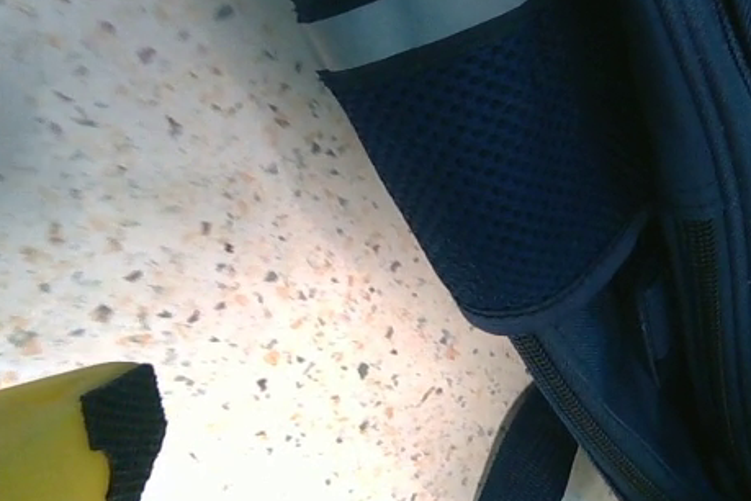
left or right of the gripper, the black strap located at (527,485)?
Right.

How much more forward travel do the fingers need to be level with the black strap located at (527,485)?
6.8 centimetres.

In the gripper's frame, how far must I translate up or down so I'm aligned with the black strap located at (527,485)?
11.2 centimetres down.

